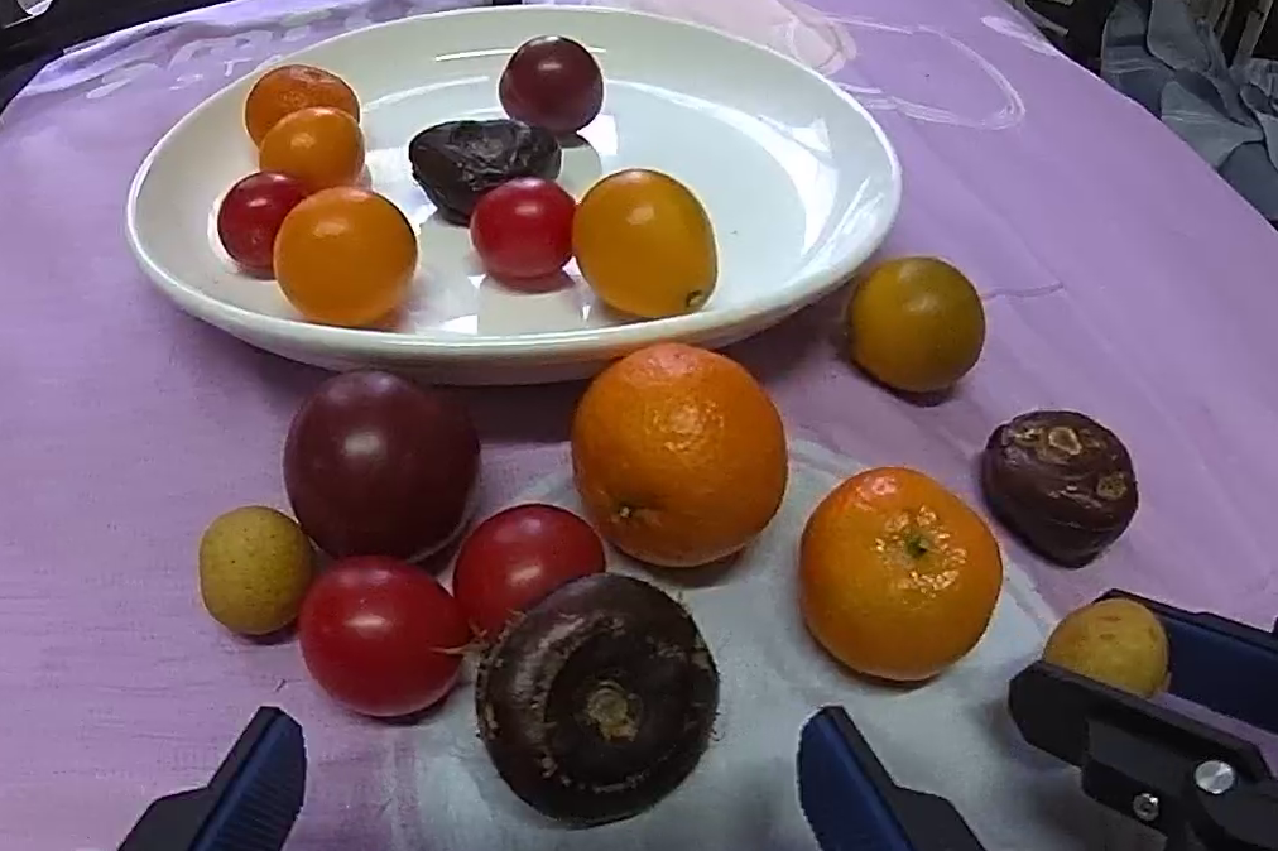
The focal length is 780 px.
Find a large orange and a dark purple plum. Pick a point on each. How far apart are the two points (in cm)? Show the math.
Large orange: at (677, 455), depth ≈ 14.1 cm
Dark purple plum: at (379, 465), depth ≈ 14.4 cm
Difference in the image plane ≈ 5.5 cm
Depth difference = 14.4 − 14.1 = 0.3 cm
Distance = √(difference in the image plane² + depth difference²) = √(5.5² + 0.3²) = 5.5 cm
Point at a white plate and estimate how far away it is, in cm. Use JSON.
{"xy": [802, 131], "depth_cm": 25.6}
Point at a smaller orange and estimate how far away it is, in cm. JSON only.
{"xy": [898, 572], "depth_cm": 13.4}
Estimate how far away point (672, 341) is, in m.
0.158
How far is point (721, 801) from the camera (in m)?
0.135
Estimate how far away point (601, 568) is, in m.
0.146
